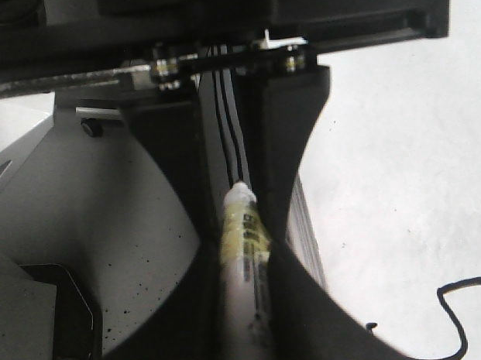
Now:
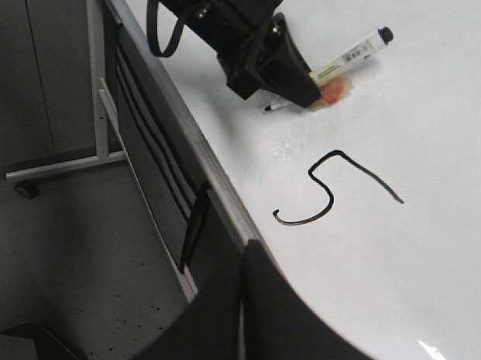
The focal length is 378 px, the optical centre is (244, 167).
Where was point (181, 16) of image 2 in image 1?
moved
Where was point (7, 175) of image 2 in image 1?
[77, 109]
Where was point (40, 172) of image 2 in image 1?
[108, 115]
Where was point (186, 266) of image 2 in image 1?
hidden
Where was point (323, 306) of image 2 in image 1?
out of view
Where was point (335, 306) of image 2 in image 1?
out of view
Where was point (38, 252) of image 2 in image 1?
[86, 192]
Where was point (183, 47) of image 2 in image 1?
hidden
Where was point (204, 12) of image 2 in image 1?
moved
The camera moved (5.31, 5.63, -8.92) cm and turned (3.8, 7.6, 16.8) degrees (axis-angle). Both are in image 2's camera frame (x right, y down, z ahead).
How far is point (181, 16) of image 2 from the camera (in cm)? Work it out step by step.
Same point in image 1: it moved, so can't triangulate
Depth ~ 29.8 cm
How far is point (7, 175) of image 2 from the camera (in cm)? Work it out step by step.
Same point in image 1: (77, 109)
Lens distortion: small
With the camera's turn undone = (77, 109) rotated by (-3.8, -7.6, -16.8) degrees = (7, 193)
Shift in y = 193 - 175 = 18 px
Pixels from centre = 193 - 167 = 26 px
Depth = (focal length * move down - pixels from centre * move ahead) / shift = (378 * 5.63 - 26 * (-8.92)) / 18 = (2128.14 - (-231.92)) / 18 = 2360.06 / 18 = 131.1 cm
